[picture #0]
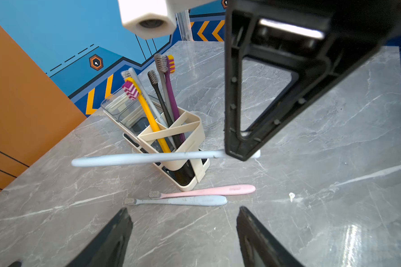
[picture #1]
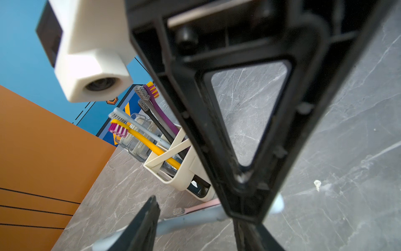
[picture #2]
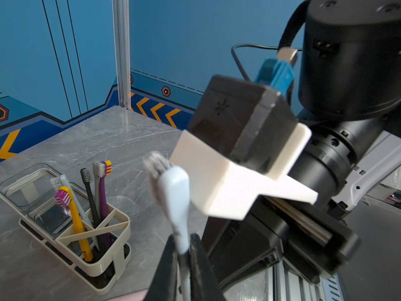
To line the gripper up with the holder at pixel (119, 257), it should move 105 millimeters to the left and 184 millimeters down.
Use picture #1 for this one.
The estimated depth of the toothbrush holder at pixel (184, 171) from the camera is 187 millimeters.
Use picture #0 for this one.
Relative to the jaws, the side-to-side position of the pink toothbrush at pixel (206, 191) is 38 millimeters to the right.
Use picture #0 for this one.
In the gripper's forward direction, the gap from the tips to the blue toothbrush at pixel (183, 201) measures 118 millimeters.
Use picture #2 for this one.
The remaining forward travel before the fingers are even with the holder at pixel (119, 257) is 107 millimeters.
